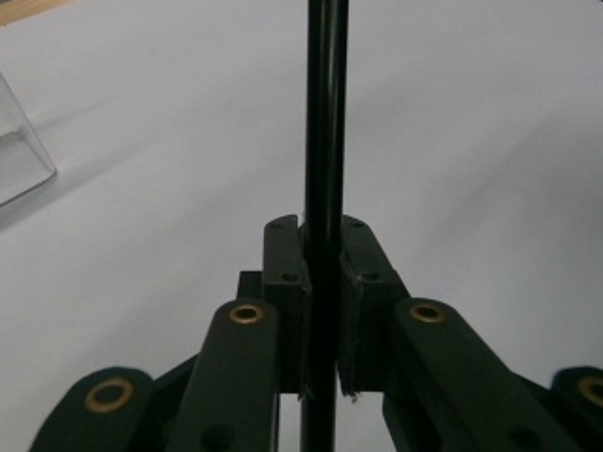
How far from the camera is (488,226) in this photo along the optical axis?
21.5 centimetres

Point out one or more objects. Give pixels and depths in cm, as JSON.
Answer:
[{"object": "handle", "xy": [325, 142], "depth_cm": 8.1}]

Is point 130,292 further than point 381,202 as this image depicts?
No

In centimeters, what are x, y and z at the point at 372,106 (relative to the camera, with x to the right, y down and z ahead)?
(4.6, -7.9, 27.3)

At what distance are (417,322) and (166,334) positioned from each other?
131 mm

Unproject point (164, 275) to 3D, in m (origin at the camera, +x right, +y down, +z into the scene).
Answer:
(-0.064, 0.023, 0.188)

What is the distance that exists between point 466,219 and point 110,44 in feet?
0.945

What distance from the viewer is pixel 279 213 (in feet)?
0.704

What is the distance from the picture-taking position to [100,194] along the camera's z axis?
0.708ft

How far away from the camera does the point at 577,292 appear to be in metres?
0.195

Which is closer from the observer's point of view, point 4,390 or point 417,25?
point 4,390

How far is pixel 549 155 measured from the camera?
25.1 centimetres

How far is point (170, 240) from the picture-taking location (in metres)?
0.200

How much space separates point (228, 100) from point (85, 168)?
0.333ft

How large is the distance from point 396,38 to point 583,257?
213 millimetres

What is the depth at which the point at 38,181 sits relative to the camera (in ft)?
0.705

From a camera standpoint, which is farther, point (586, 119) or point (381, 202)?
point (586, 119)

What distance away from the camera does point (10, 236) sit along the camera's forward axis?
0.644 feet
